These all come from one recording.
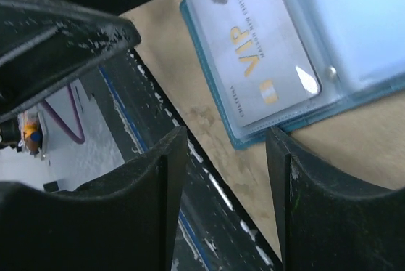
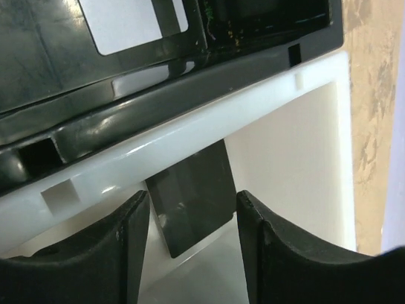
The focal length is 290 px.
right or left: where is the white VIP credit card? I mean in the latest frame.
left

